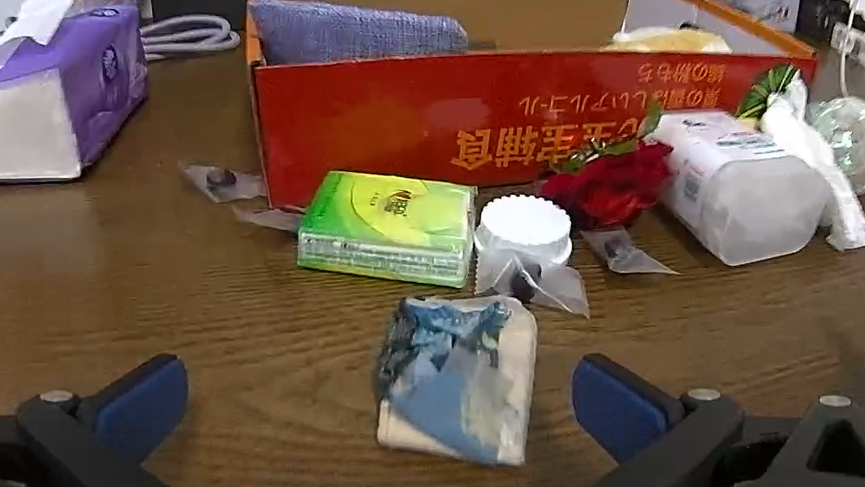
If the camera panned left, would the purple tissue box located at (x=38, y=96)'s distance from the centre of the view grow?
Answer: No
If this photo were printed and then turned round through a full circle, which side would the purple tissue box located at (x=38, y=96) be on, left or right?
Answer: Left
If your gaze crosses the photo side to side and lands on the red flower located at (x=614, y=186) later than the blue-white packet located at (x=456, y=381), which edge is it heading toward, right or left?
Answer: Right
